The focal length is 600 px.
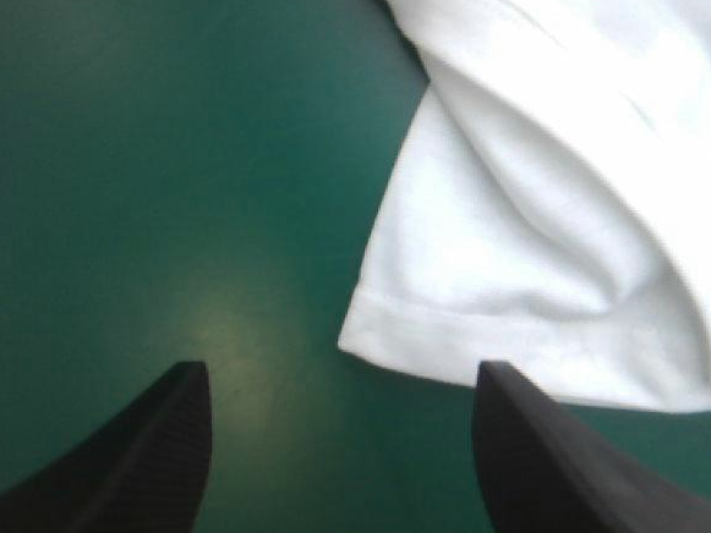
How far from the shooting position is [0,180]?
197mm

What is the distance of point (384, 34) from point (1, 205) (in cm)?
13.6

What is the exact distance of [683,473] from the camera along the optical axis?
7.12 inches

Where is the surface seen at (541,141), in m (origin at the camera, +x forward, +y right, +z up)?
(0.161, 0.049, 0.033)

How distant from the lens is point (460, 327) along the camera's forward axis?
0.170m

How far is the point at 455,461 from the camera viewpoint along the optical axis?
0.618ft

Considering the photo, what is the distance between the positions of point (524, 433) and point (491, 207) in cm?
9.1

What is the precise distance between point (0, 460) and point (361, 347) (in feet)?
0.437

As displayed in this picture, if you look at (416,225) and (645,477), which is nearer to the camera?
(645,477)

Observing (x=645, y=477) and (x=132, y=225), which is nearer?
(x=645, y=477)

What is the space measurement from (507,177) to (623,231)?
36 millimetres

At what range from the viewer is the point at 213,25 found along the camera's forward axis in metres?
0.181

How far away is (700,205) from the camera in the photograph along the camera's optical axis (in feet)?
0.549

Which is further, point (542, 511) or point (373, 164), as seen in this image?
point (373, 164)

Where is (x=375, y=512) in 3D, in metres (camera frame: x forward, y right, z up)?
(0.193, 0.006, -0.077)

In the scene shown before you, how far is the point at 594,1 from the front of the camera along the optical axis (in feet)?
0.539

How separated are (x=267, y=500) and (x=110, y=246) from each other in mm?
96

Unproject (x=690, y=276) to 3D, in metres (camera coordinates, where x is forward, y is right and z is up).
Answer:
(0.171, 0.092, -0.003)

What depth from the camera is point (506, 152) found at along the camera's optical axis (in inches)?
6.30

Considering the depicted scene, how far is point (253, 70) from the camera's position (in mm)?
181

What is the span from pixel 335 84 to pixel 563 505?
134 mm
